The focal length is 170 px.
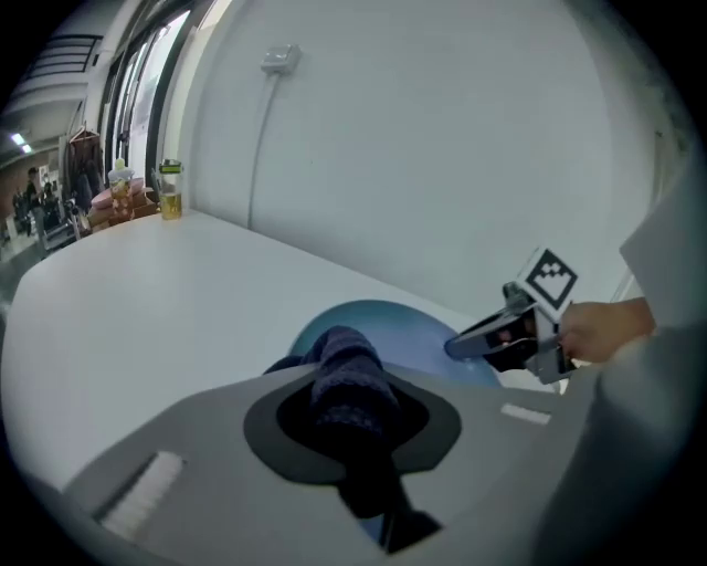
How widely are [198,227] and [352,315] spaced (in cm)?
49.0

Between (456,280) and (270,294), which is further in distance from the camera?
(456,280)

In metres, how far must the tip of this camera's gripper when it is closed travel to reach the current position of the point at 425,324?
0.156

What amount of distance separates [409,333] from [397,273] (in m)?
0.281

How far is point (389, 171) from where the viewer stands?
35.8 centimetres

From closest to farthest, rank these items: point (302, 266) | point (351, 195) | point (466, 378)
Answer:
point (466, 378) < point (302, 266) < point (351, 195)

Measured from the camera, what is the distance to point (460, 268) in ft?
1.417

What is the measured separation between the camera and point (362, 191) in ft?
1.282

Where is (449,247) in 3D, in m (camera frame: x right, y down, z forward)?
(0.273, -0.092, 0.416)

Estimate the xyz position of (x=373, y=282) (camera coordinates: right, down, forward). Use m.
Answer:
(0.054, 0.005, 0.372)

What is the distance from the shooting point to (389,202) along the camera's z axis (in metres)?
0.393

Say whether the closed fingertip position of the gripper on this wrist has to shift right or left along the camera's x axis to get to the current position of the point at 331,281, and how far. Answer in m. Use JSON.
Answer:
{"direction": "left", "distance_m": 0.045}

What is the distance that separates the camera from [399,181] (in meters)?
0.365

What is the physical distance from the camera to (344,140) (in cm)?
33.7

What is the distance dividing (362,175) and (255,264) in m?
0.324

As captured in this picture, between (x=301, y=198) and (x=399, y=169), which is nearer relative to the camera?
(x=399, y=169)

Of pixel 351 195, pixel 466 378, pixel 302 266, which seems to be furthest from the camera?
pixel 351 195

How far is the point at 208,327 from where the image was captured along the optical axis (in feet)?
0.520

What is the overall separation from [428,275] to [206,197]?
2.578 ft

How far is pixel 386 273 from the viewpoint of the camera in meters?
0.484

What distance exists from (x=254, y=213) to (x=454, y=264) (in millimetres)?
619

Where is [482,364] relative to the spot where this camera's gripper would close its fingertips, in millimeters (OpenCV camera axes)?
(187, 71, 82)

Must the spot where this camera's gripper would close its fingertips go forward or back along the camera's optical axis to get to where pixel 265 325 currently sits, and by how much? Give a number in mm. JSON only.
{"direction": "forward", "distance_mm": 85}

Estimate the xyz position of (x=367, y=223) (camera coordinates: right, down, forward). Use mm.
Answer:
(45, -150, 428)

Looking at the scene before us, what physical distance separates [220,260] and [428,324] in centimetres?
38.4

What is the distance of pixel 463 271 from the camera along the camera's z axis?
17.09 inches
